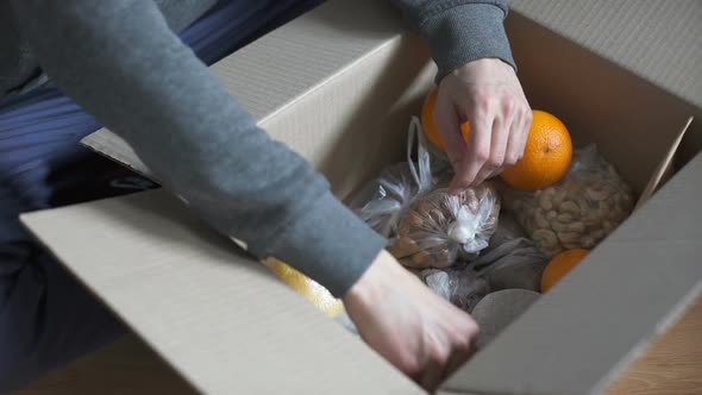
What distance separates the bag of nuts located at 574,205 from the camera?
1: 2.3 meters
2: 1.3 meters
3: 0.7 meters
2
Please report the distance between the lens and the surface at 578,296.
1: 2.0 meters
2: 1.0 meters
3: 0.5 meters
2
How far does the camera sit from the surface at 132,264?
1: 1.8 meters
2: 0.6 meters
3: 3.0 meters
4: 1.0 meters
4
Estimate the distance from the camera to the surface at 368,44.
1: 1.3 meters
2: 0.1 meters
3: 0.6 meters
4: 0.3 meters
1
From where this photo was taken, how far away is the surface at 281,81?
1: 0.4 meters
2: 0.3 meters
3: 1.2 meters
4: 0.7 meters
3
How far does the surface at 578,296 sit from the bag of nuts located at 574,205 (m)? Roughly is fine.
0.3 meters.
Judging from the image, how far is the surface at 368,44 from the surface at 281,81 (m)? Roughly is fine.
0.1 meters.
